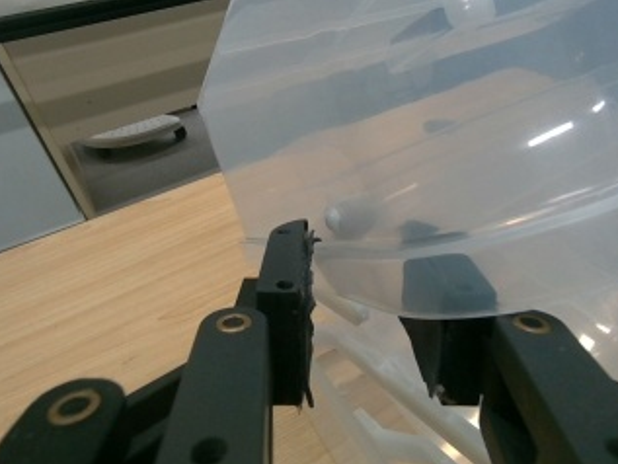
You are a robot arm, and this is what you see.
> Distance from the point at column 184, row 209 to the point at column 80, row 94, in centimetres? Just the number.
100.0
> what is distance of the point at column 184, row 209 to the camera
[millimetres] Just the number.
449
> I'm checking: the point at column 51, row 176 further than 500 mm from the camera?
yes
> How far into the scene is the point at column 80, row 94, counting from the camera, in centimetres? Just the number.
121.5
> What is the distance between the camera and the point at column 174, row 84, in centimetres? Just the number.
132.4
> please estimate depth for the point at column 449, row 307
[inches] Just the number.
3.1
